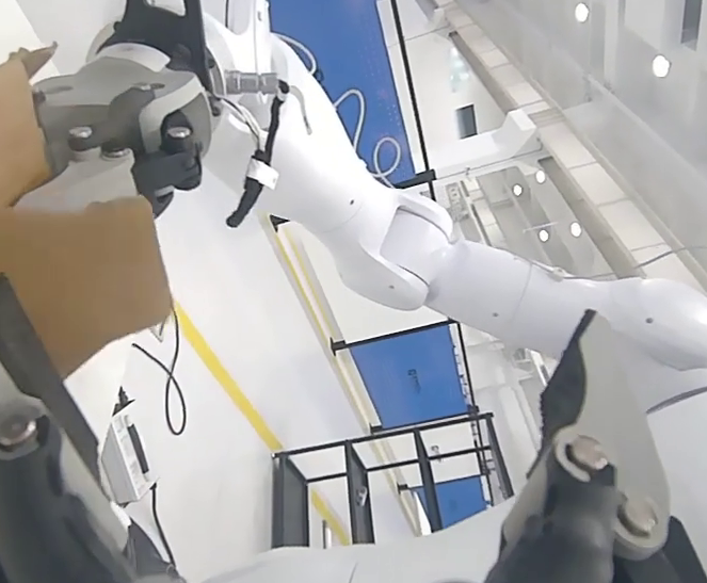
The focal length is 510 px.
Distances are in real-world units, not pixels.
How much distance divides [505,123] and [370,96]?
3.68m

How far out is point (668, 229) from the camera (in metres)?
5.33

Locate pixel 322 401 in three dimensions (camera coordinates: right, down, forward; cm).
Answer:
(-22.5, 79.3, 369.0)

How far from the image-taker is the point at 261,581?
1.661ft

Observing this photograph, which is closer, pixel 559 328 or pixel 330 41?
pixel 559 328

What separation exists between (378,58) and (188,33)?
9.686 ft

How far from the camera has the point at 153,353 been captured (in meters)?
1.70

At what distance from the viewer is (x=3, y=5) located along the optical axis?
1.501 feet

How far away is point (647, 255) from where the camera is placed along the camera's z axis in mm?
5319

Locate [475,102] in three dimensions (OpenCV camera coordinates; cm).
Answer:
(148.4, -230.7, 633.9)

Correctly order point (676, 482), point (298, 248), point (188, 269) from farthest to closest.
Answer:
point (298, 248)
point (188, 269)
point (676, 482)

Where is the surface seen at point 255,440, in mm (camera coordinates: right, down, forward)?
(-462, 705, 2380)

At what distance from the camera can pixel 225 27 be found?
275 millimetres

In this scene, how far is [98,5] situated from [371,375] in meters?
3.53

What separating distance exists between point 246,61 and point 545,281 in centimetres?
39.0

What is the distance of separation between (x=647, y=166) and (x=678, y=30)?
1295 mm

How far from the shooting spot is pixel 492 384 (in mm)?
5460

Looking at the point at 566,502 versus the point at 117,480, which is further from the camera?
the point at 117,480

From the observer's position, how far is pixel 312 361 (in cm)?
372.5

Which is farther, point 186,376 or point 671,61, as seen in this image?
point 671,61

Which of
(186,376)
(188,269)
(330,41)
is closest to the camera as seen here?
(186,376)

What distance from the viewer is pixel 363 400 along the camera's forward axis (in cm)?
475.7

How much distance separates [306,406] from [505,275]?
2890mm
